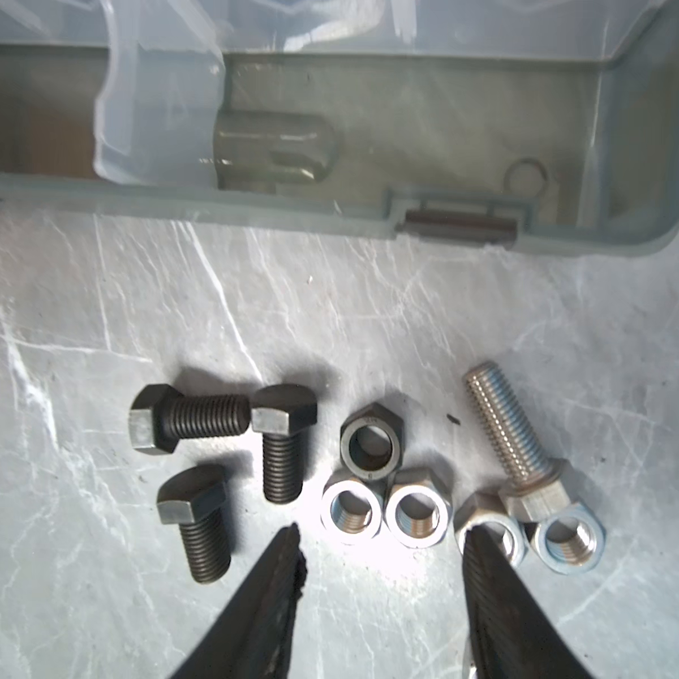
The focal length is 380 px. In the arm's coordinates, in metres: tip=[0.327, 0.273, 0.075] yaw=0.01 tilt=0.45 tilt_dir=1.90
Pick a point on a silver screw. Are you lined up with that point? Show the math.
Silver screw: pixel (527, 465)
Where the gripper would land: (395, 470)
Gap right in the picture ≈ 0.045 m
Gap up in the picture ≈ 0.005 m
Picture right, in the arm's axes = (cos(yaw), sin(yaw)) = (cos(0.01), sin(0.01)) = (1.000, 0.010)
Picture up, in the arm's axes = (-sin(yaw), cos(yaw)) = (-0.010, 1.000)
Move = gap right × picture right + gap up × picture up = 0.045 × (1.000, 0.010) + 0.005 × (-0.010, 1.000) = (0.045, 0.005) m
Target = tip + move = (0.327, 0.273) + (0.045, 0.005) = (0.372, 0.278) m
Distance to move = √(0.045² + 0.005²) = 0.045 m
Lined up (within 0.02 m)? 0.045 ≥ 0.02, so no
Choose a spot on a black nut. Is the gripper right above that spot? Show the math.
Black nut: pixel (380, 442)
Where the gripper would land: (395, 470)
Gap right in the picture ≈ -0.008 m
Gap up in the picture ≈ 0.005 m
Picture right, in the arm's axes = (cos(yaw), sin(yaw)) = (cos(0.01), sin(0.01)) = (1.000, 0.010)
Picture up, in the arm's axes = (-sin(yaw), cos(yaw)) = (-0.010, 1.000)
Move = gap right × picture right + gap up × picture up = -0.008 × (1.000, 0.010) + 0.005 × (-0.010, 1.000) = (-0.008, 0.005) m
Target = tip + move = (0.327, 0.273) + (-0.008, 0.005) = (0.319, 0.278) m
Distance to move = √((-0.008)² + 0.005²) = 0.009 m
Lined up (within 0.02 m)? 0.009 < 0.02, so yes
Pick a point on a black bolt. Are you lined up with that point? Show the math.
Black bolt: pixel (282, 404)
Where the gripper would land: (395, 470)
Gap right in the picture ≈ -0.041 m
Gap up in the picture ≈ 0.023 m
Picture right, in the arm's axes = (cos(yaw), sin(yaw)) = (cos(0.01), sin(0.01)) = (1.000, 0.010)
Picture up, in the arm's axes = (-sin(yaw), cos(yaw)) = (-0.010, 1.000)
Move = gap right × picture right + gap up × picture up = -0.041 × (1.000, 0.010) + 0.023 × (-0.010, 1.000) = (-0.041, 0.023) m
Target = tip + move = (0.327, 0.273) + (-0.041, 0.023) = (0.286, 0.296) m
Distance to move = √((-0.041)² + 0.023²) = 0.047 m
Lined up (within 0.02 m)? 0.047 ≥ 0.02, so no
